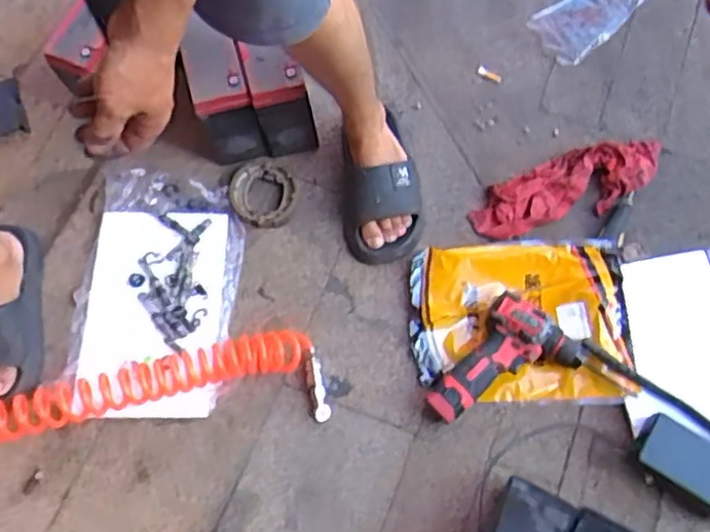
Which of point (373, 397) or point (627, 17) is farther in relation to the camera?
point (627, 17)

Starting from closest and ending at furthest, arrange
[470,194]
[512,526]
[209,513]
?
1. [512,526]
2. [209,513]
3. [470,194]

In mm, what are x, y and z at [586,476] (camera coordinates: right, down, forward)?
(304, 276, 882)

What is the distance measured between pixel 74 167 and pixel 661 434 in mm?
907

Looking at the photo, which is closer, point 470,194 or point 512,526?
point 512,526

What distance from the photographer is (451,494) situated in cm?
89.4

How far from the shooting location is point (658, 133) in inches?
41.27

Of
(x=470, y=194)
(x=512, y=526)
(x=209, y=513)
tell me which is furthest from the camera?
(x=470, y=194)

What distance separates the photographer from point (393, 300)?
979mm

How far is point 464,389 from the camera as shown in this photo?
0.885m

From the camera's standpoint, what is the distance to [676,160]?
3.330 ft

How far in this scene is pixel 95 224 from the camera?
104.7 cm

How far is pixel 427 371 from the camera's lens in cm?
93.6

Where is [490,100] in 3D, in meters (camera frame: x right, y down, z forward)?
(0.213, -0.259, 1.064)

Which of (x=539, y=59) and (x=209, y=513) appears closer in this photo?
(x=209, y=513)

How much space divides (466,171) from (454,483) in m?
0.452

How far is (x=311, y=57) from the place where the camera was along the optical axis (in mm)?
812

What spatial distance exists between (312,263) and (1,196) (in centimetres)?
46.5

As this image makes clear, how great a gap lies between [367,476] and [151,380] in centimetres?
30.7

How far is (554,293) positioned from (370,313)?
0.261 metres

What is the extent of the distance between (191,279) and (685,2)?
0.912m

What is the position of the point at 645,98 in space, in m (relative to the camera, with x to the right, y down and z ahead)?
(0.468, -0.270, 1.067)

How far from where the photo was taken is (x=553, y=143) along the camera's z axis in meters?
1.042
